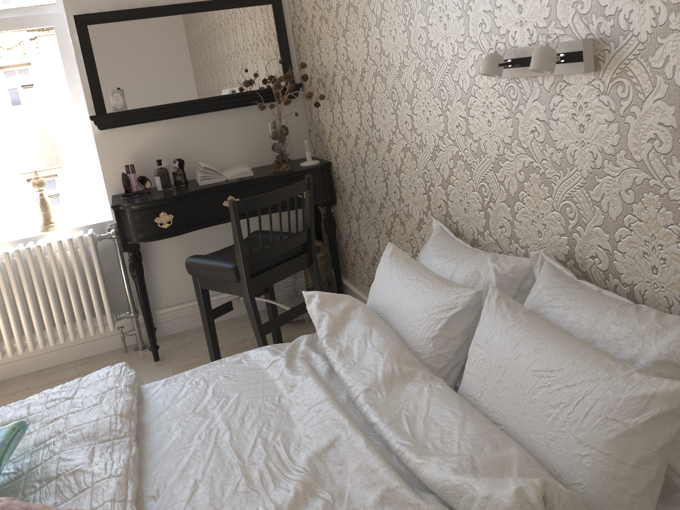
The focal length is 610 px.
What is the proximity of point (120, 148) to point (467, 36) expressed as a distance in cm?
207

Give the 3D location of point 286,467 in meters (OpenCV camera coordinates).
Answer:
(-0.11, 0.45, 1.34)

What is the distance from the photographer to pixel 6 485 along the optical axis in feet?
4.61

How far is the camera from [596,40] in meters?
1.24

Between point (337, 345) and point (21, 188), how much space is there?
2357 millimetres

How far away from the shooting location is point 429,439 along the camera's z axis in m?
1.26

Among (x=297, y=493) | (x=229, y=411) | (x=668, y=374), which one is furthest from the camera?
(x=229, y=411)

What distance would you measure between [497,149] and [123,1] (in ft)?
7.24

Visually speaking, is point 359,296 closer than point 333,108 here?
No

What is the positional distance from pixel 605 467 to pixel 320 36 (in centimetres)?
234

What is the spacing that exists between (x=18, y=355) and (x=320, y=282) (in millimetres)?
1669

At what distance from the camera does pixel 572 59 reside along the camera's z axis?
129 cm

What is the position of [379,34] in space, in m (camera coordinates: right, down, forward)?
(0.15, -0.83, 2.21)

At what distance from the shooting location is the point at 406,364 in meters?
1.52

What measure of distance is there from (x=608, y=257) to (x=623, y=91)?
381mm

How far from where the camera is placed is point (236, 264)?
2.45m

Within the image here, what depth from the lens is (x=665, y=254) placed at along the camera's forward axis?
1231 millimetres

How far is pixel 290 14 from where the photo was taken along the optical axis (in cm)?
321

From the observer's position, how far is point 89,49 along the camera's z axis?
9.63 feet

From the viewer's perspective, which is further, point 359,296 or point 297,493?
point 359,296

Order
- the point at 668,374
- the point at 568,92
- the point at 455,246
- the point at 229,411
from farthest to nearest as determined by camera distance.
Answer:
the point at 455,246 > the point at 229,411 > the point at 568,92 > the point at 668,374

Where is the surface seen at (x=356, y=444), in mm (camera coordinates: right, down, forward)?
(34, 387, 1295)

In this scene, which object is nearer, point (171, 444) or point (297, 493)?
point (297, 493)
